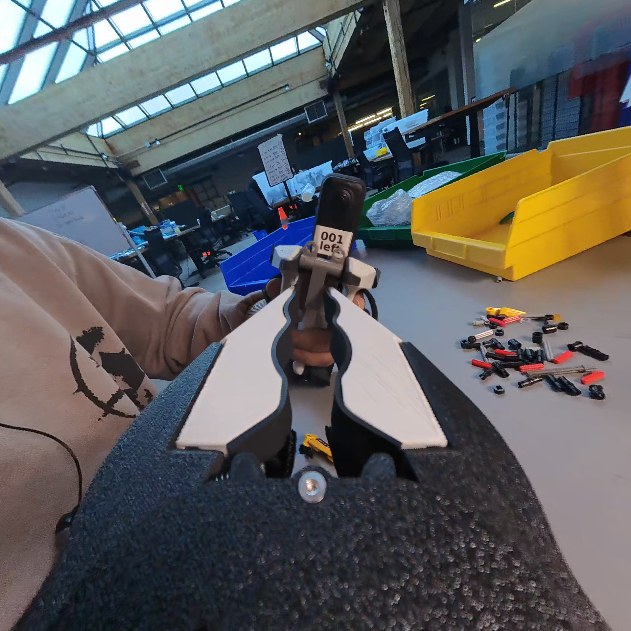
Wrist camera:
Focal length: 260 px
Compared with the spot at pixel (x=406, y=63), is the spot at pixel (x=510, y=233) closer to the camera?
=> yes
Is the spot at pixel (x=63, y=63) nearer to the camera than the spot at pixel (x=147, y=323), or the other way round?
=> Of the spot at pixel (x=147, y=323) and the spot at pixel (x=63, y=63), the shallower in depth is the spot at pixel (x=147, y=323).
In this picture, how far from the camera is the spot at pixel (x=461, y=278), in inches? Roughly is fine.
=> The distance between the camera and the spot at pixel (x=461, y=278) comes out to 15 in.
the depth at the spot at pixel (x=494, y=322), in inches? Roughly is fine.
=> The distance between the lens and the spot at pixel (x=494, y=322) is 11 in.
I'd like the distance from the camera to the spot at pixel (x=279, y=314). Give it in inches. Roughly is fine.
=> Along the camera's viewing axis, the spot at pixel (x=279, y=314) is 4 in out.
If you measured straight from the spot at pixel (x=461, y=278) to the spot at pixel (x=494, y=322) with a ruler, what would you get, in inches? Roughly is fine.
=> Measured point to point, the spot at pixel (x=461, y=278) and the spot at pixel (x=494, y=322) are 5 in apart.
